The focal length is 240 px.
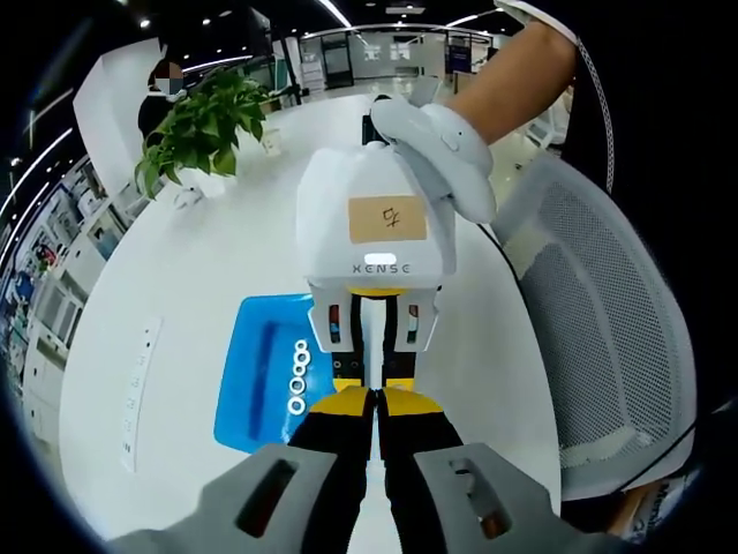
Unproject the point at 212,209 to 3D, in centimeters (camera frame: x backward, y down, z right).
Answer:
(-50.5, -17.3, -41.1)

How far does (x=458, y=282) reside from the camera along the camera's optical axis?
0.31m

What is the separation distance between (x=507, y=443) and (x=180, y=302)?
1.675 feet

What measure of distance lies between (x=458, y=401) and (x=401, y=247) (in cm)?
20.7

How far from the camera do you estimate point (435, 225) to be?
8.3 centimetres

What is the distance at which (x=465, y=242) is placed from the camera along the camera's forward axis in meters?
0.35

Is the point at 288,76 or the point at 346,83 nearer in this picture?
the point at 288,76

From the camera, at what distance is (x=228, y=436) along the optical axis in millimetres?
165

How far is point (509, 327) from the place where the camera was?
25.9 cm

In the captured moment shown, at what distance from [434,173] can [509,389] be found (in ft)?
0.79

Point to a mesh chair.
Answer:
(611, 336)

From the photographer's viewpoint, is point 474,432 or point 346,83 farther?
point 346,83

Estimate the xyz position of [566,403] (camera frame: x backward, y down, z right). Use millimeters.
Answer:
(-194, 151, 231)

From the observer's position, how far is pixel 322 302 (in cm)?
15.4

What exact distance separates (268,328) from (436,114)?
28.7cm

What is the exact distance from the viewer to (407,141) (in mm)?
76

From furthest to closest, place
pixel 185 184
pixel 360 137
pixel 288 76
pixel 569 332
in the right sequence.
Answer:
pixel 288 76
pixel 360 137
pixel 185 184
pixel 569 332

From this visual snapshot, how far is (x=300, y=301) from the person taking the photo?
25.2 centimetres
